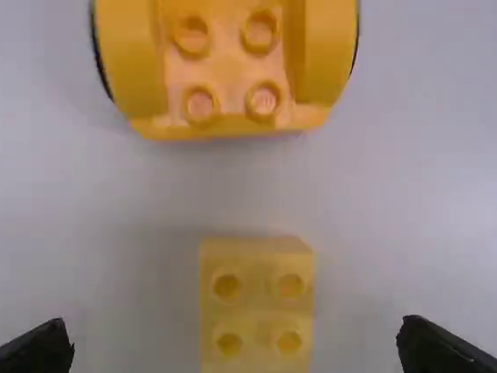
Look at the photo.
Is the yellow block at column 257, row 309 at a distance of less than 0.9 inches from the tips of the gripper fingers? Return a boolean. true
